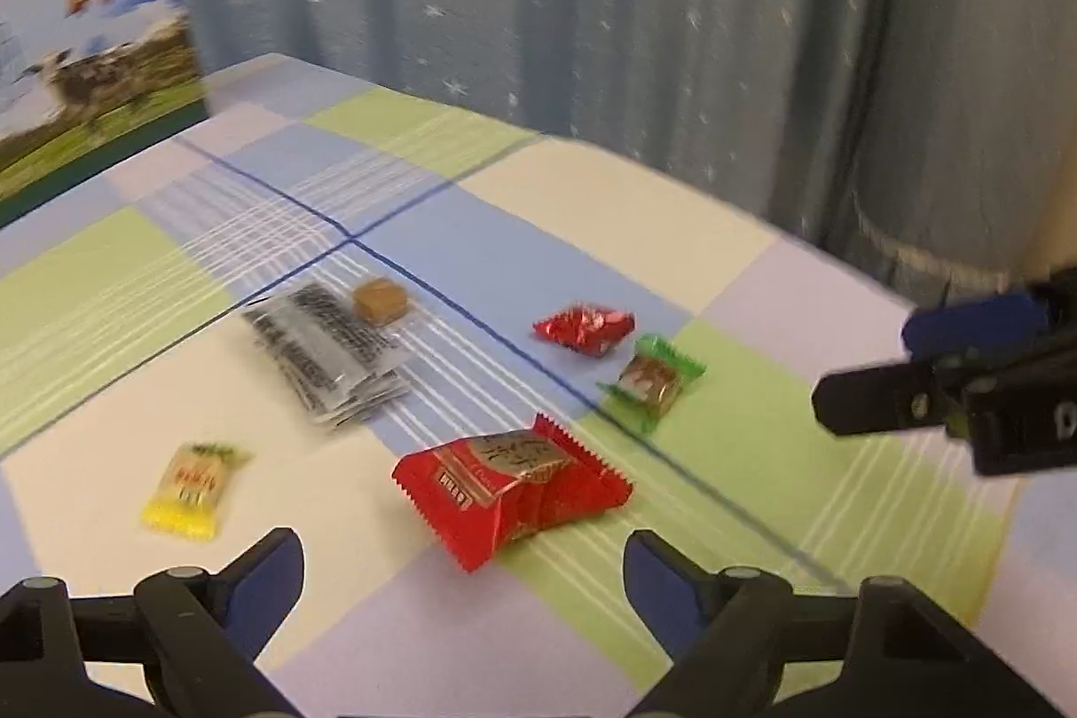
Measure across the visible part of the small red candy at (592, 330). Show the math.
Real span: about 3.7 cm
Edges: (543, 319), (625, 338)
Span in pixels = sqrt((625 - 543)^2 + (338 - 319)^2) = 84 px
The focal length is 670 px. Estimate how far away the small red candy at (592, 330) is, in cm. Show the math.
Depth = focal length * real span / span in pixels = 670 * 3.7 / 84 = 29.5 cm
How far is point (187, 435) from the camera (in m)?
0.264
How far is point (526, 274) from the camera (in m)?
0.326
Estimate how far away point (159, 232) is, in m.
0.381
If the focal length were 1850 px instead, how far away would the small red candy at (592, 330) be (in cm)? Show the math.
Depth = focal length * real span / span in pixels = 1850 * 3.7 / 84 = 81.5 cm
